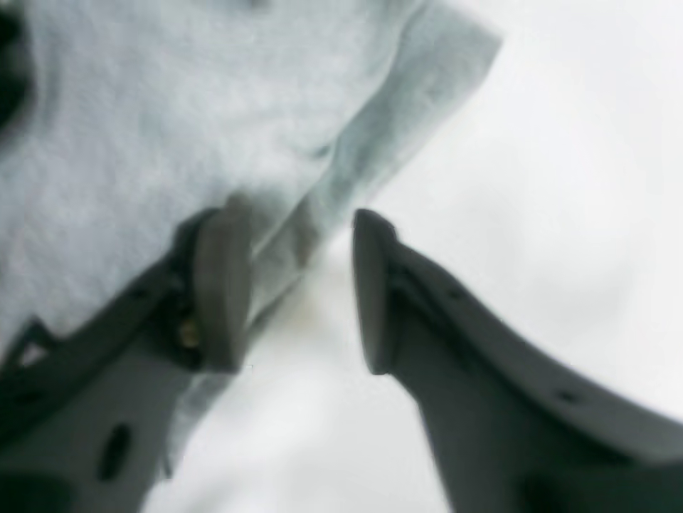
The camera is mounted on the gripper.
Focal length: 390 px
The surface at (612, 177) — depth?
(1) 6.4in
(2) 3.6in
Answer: 1
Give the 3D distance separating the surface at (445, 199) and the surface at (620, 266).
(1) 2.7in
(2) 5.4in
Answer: 1
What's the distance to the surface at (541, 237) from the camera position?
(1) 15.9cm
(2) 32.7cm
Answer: 1
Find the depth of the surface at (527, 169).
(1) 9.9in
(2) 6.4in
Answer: 2
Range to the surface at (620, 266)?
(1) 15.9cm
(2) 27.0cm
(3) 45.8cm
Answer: 1
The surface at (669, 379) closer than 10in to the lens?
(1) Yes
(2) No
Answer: 1
